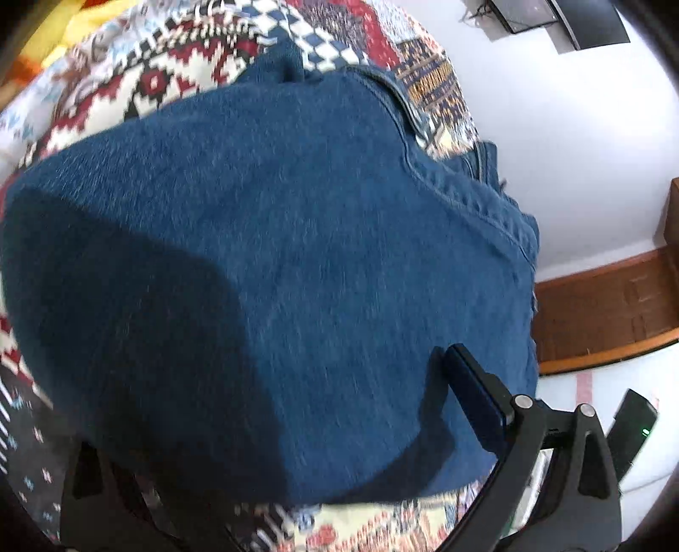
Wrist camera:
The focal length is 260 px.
Prompt: Depth of the surface at (480, 179) from the viewer? No need to be exact.
Response: 195 millimetres

Prompt: What depth would a depth sensor at the camera report for the surface at (319, 62)? No need to be exact.
Response: 139 millimetres

Prompt: Guess how far the surface at (540, 375) is from the lens. No need to be exact.
Response: 1008 millimetres

Prompt: Estimate the true distance between the surface at (553, 300) and the surface at (540, 375). No need to be exact.
Response: 993 millimetres

Prompt: From this vantage point, how far off is the surface at (556, 190)? No need to be exact.
Response: 1194 millimetres

